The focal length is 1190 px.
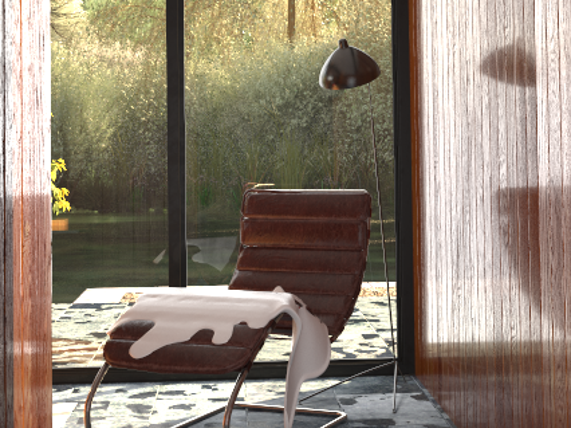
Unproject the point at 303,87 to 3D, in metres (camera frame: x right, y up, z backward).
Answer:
(0.09, 0.59, -5.56)

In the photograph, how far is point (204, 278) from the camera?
5.59 metres

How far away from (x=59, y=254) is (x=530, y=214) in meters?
2.76

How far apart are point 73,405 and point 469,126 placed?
2094 millimetres

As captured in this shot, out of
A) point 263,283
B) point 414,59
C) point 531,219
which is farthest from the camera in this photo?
point 414,59

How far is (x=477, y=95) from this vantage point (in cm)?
401

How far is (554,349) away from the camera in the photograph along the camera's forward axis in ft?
10.4

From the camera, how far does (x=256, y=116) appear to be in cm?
556

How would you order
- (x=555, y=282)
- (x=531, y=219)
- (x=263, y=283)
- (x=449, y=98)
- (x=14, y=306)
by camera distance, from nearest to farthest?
(x=14, y=306), (x=555, y=282), (x=531, y=219), (x=449, y=98), (x=263, y=283)

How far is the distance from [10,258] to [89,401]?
8.78 ft

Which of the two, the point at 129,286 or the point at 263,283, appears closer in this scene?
the point at 263,283

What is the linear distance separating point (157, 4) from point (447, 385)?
2.16 m

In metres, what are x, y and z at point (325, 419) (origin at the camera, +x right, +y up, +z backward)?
(0.16, -0.80, -4.76)

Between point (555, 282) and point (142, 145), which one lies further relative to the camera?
point (142, 145)

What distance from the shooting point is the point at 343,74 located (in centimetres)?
484

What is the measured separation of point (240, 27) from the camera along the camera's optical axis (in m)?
5.53

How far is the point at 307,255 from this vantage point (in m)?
4.95

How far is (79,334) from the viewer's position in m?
5.54

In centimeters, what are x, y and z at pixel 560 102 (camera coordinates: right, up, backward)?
(70, 28, -301)

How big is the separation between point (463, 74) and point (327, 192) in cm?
96

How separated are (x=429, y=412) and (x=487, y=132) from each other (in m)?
1.42

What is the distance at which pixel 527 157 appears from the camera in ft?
11.1

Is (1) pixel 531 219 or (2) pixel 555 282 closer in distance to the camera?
(2) pixel 555 282
